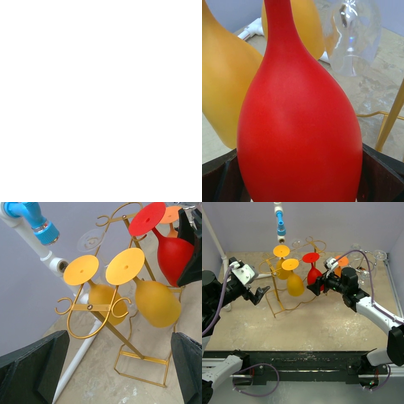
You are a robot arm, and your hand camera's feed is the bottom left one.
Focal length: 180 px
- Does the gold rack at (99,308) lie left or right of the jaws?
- Should be left.
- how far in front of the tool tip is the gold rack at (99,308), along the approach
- 105 mm in the pointing direction.
